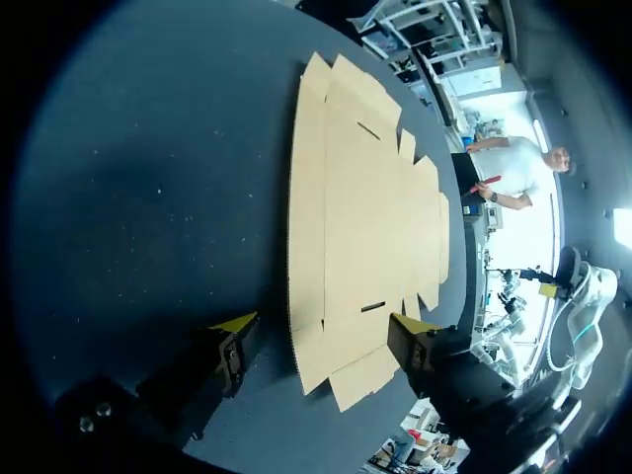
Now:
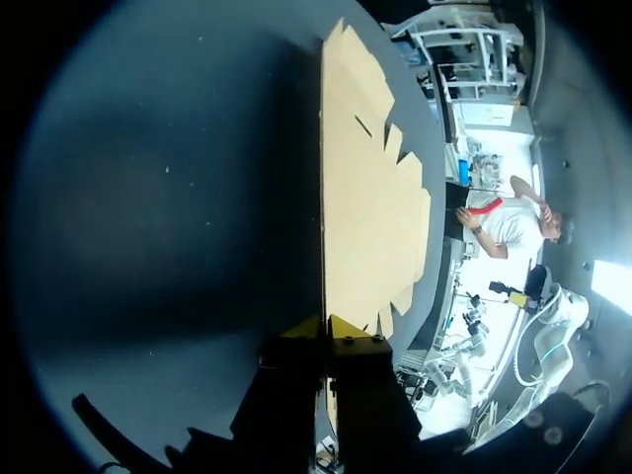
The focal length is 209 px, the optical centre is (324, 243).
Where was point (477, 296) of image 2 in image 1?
[509, 270]
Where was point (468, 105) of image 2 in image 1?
[455, 76]
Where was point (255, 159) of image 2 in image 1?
[269, 297]
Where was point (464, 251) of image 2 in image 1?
[488, 224]
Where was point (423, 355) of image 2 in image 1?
hidden
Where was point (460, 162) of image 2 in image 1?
[464, 139]
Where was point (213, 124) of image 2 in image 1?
[221, 287]
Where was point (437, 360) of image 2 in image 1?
[481, 343]
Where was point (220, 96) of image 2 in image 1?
[213, 255]
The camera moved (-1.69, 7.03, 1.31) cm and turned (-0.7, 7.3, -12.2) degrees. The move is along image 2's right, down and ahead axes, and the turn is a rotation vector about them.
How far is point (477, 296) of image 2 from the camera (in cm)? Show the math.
Match in image 1: (509, 270)
Lens distortion: too large to triangulate
Depth ≈ 164.3 cm
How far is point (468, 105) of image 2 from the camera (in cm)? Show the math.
Match in image 1: (455, 76)
Lens distortion: too large to triangulate
Depth ≈ 229.7 cm
